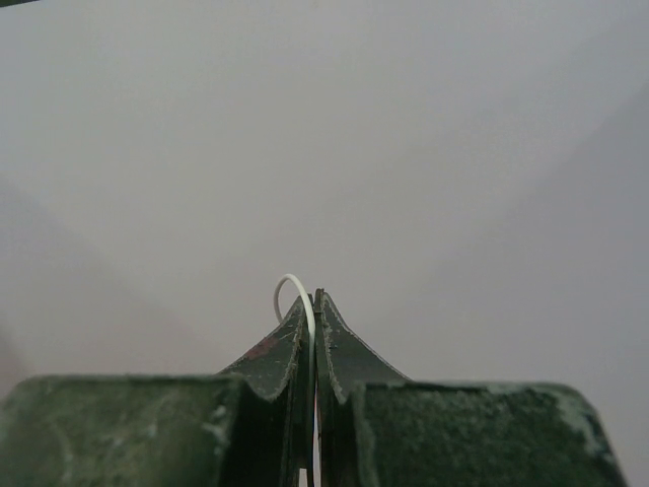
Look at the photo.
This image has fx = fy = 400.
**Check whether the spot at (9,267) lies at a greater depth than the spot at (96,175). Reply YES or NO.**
YES

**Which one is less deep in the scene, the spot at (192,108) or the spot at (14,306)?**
spot at (192,108)

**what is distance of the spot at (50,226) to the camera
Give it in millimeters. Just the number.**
582

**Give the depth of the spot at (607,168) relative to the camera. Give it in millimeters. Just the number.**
378

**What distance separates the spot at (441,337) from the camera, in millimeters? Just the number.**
465

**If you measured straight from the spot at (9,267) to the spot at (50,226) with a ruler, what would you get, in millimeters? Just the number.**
119

